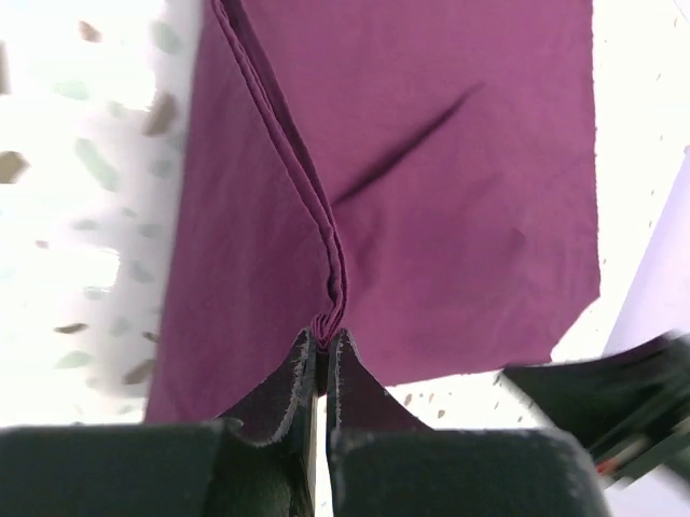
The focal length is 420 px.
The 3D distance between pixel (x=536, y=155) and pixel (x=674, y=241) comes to 47.4 cm.
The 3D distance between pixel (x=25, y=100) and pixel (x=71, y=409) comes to 18.2 cm.
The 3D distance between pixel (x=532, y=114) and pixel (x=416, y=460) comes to 46.4 cm.
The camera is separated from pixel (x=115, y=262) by 24.6 cm.
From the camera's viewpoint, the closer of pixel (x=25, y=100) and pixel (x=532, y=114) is pixel (x=25, y=100).
